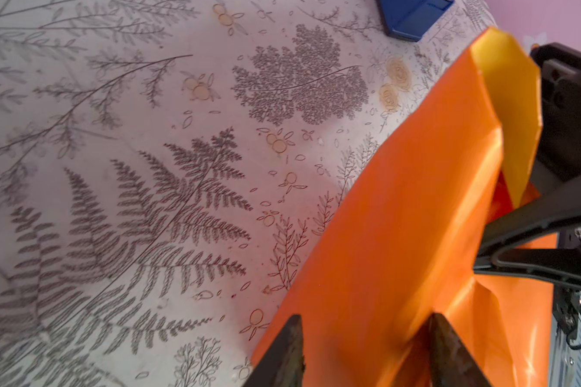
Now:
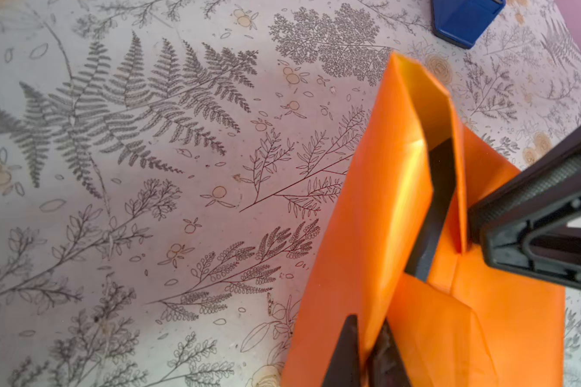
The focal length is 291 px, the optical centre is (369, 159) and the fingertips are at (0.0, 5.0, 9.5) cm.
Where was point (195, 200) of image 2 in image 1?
[236, 340]
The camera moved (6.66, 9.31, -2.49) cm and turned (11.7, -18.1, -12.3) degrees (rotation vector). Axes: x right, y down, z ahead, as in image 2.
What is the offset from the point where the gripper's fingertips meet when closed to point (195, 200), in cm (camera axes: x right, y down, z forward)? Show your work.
In image 1: (236, 340)
Lens distortion: small
Without the rotation = (236, 340) rotated by (-11.7, 18.1, 12.3) degrees = (283, 381)
Disparity in y = 381 - 200 = 181 px
Pixels from centre = 381 - 159 = 222 px
Depth = (focal length × move down - pixels from centre × move ahead) / disparity = (291 × 9.31 - 222 × (-2.49)) / 181 = (2709.21 - (-552.78)) / 181 = 3261.99 / 181 = 18.0 cm
Right of the camera ≈ -10.8 cm
Down from the camera ≈ 2.3 cm
From the fingertips = (right, down, depth) - fingertips = (-10.8, 2.3, 18.0) - (0.0, 5.0, 9.5) = (-10.8, -2.7, 8.5) cm
Would the fingertips close on that exact spot? no
